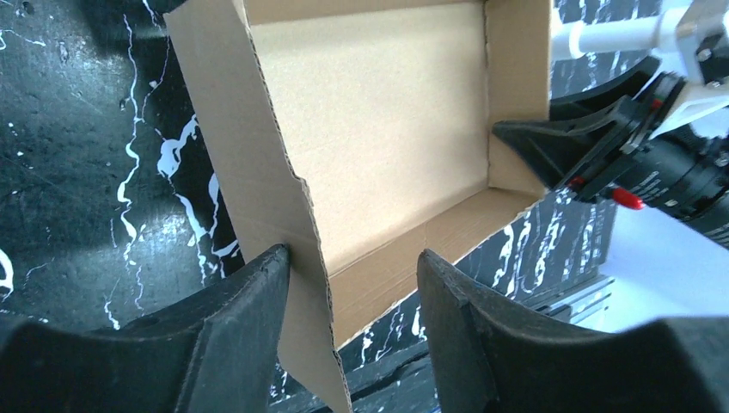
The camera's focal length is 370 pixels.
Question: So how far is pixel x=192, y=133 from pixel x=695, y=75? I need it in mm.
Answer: Best guess: 298 mm.

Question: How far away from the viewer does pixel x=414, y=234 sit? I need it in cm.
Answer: Around 32.4 cm.

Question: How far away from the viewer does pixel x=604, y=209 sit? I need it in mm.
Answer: That's 643 mm.

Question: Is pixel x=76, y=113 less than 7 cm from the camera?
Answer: no

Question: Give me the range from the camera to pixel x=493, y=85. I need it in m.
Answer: That's 0.347 m.

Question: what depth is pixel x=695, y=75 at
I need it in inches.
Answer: Its depth is about 8.7 in.

